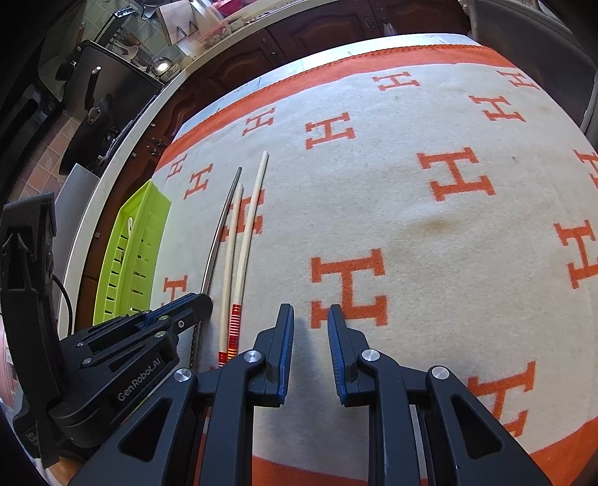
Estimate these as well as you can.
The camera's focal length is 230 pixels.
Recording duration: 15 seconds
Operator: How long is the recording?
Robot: The recording is 15 seconds long.
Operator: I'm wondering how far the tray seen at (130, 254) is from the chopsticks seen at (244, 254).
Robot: 6.1 inches
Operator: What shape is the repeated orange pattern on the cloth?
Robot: The pattern is shaped like a capital letter H.
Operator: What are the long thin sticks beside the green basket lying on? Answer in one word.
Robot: Tablecloth
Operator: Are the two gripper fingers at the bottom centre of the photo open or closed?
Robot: The gripper fingers are open, with a gap between them.
